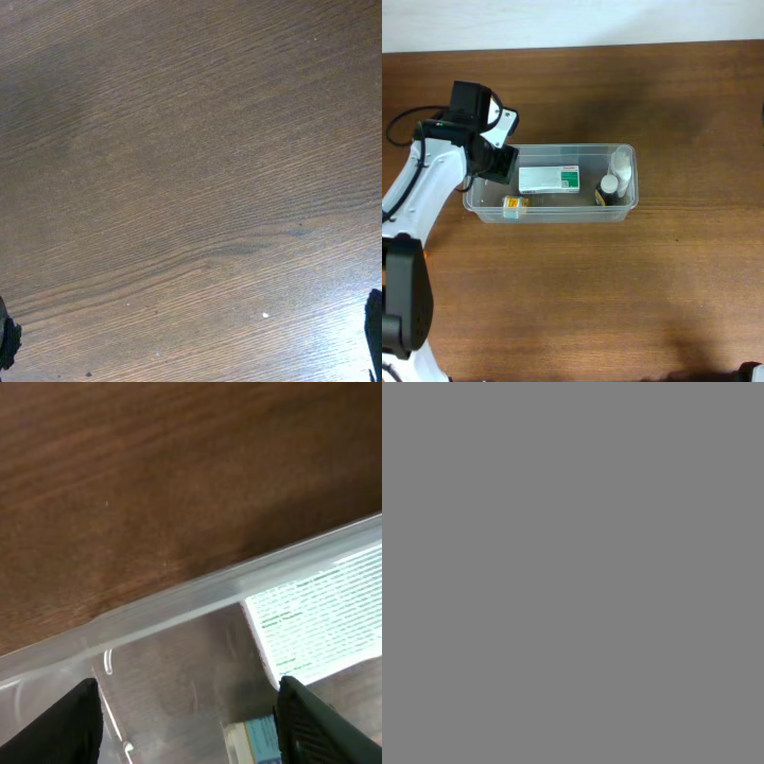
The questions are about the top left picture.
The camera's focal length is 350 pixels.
distance from camera to the spot at pixel (171, 94)? Roughly is fine. Reply in plain English.

It's roughly 14 inches from the lens.

Can you tell how far the spot at pixel (234, 323) is from the camera? Roughly is fine. Reply in plain English.

13 inches.

How far from the spot at pixel (36, 123) is the spot at pixel (25, 261)? Roughly is fine. Reply in plain English.

Somewhere around 6 inches.

If I'm looking through this camera, how far away is the spot at pixel (71, 326)? Roughly is fine. Reply in plain English.

Looks like 13 inches.

camera to the spot at pixel (350, 117) distance pls
Roughly is fine. Reply in plain English.

The camera is 13 inches from the spot at pixel (350, 117).

What is the direct line distance between the spot at pixel (234, 323) and the spot at pixel (205, 324)? Roughly is fine. Reply in plain English.

Somewhere around 1 inch.

camera to the spot at pixel (25, 261) distance pls
Roughly is fine. Reply in plain English.

Maybe 14 inches.

